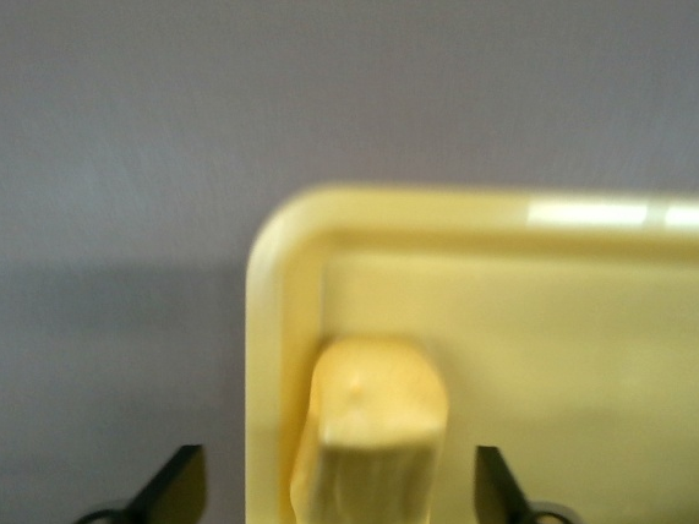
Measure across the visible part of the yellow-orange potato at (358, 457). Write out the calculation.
True size ≈ 5.9 cm
Opposite edges: (299, 446), (435, 472)
Apparent size = √((435 - 299)² + (472 - 446)²) = 138 px
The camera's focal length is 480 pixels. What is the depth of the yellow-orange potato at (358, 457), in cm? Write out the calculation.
Depth = focal length × true size / apparent size = 480 × 5.9 / 138 = 20.5 cm
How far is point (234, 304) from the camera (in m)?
0.221
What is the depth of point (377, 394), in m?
0.193
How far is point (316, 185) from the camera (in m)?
0.209
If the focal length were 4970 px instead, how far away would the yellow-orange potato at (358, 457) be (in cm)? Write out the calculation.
Depth = focal length × true size / apparent size = 4970 × 5.9 / 138 = 212.5 cm
